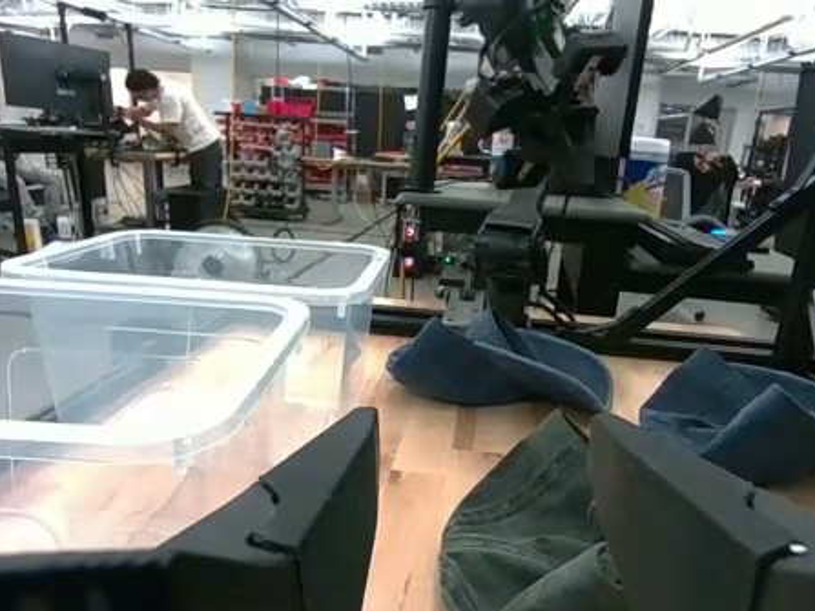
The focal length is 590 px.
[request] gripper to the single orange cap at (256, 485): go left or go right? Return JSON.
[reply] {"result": null}
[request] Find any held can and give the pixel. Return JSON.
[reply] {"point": null}
